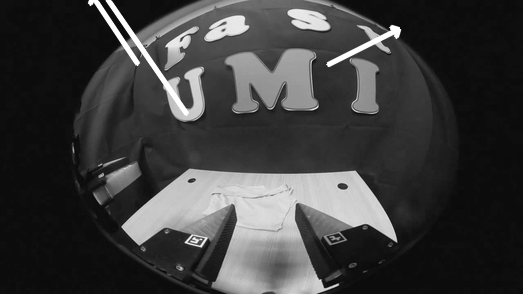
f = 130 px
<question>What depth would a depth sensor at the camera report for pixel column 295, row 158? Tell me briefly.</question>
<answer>63.9 cm.</answer>
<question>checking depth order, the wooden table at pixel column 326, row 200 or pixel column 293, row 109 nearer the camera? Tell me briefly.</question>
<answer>The wooden table at pixel column 326, row 200.</answer>
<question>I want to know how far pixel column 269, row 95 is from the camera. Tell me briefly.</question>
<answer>48.5 cm, roughly.</answer>
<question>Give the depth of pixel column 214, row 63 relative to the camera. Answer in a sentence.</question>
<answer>I'd estimate 42.7 cm.</answer>
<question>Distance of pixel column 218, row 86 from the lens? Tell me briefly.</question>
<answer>Maybe 49.0 cm.</answer>
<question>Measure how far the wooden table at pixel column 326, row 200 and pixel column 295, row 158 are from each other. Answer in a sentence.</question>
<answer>That's roughly 28.2 cm.</answer>
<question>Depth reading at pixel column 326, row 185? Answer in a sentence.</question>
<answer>I'd estimate 53.6 cm.</answer>
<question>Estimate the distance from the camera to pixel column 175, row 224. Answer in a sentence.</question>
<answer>That's 33.7 cm.</answer>
